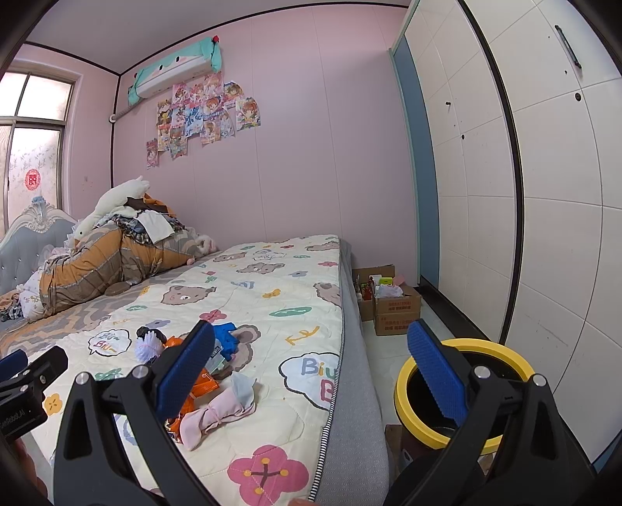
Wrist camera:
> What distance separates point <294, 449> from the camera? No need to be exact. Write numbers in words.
twenty-one centimetres
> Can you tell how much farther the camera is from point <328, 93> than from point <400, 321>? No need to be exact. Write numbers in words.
twenty-five centimetres
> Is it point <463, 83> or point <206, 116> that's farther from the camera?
point <206, 116>
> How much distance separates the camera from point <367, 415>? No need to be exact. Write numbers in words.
twenty-eight centimetres
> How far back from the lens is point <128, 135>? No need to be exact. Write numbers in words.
one hundred seventy-eight centimetres
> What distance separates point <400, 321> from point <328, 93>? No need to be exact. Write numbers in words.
one hundred seventy-seven centimetres
